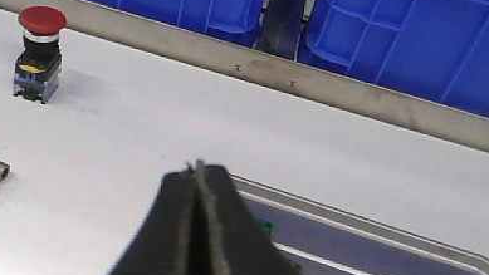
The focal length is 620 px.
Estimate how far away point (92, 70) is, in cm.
59.1
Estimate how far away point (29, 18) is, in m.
0.508
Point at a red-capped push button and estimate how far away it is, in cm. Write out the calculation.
Pixel: (42, 20)
Edges: (19, 21), (65, 21)
Size in the image = 65 - 19 = 46 px
Actual size ≈ 3.7 cm
Depth = focal length * actual size / size in the image = 620 * 3.7 / 46 = 49.9 cm
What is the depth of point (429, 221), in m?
0.505
